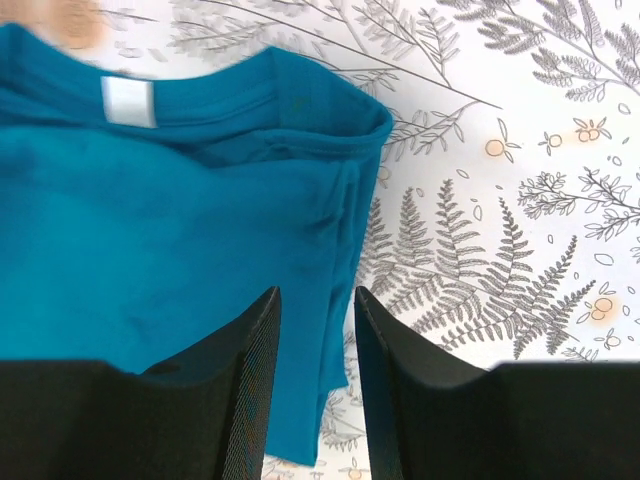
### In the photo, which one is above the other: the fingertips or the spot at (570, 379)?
the fingertips

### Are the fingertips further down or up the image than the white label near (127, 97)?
down

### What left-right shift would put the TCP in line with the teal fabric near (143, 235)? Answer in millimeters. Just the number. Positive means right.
-88

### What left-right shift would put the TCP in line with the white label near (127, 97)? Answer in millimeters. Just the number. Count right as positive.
-100

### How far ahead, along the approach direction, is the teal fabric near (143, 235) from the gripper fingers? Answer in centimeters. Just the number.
4.9

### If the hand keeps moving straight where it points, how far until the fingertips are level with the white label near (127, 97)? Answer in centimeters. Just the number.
10.9

